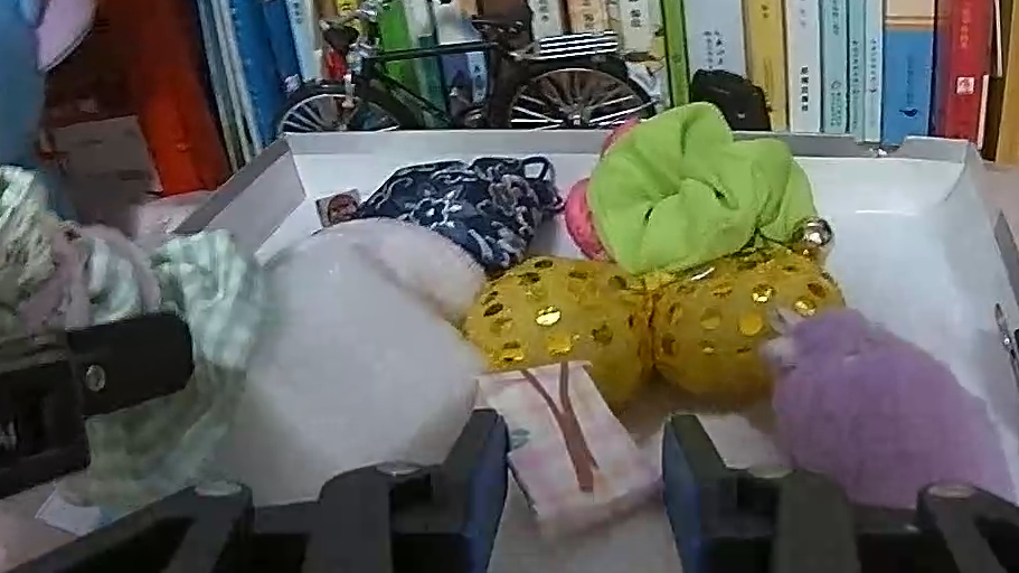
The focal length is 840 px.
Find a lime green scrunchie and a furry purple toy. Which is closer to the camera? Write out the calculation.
Lime green scrunchie: pixel (694, 191), depth ≈ 25.1 cm
Furry purple toy: pixel (873, 404), depth ≈ 15.2 cm
Depths: 15.2 < 25.1
Closer to the camera: furry purple toy
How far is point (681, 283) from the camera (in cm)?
22.9
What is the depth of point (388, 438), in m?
0.187
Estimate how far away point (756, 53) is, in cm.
38.4
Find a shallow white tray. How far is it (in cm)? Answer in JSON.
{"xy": [973, 191], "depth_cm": 27.5}
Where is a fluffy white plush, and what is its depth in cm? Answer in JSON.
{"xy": [358, 348], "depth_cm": 20.3}
